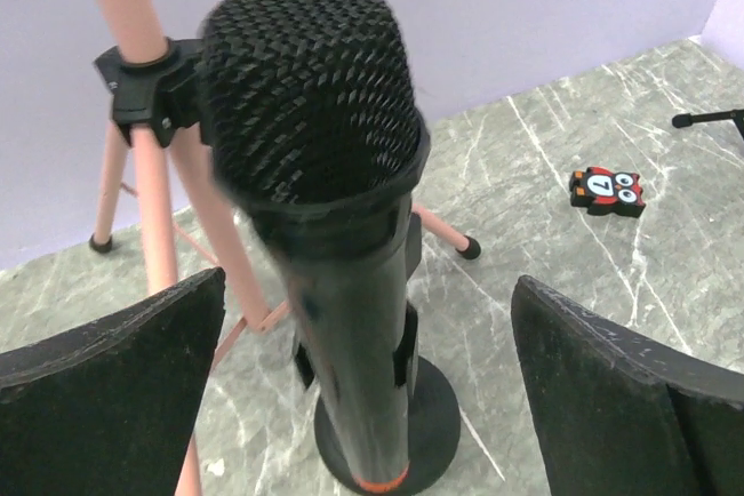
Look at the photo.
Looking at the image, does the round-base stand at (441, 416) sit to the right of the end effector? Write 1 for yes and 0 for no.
1
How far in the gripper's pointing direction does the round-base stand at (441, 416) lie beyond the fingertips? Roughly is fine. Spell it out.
forty millimetres
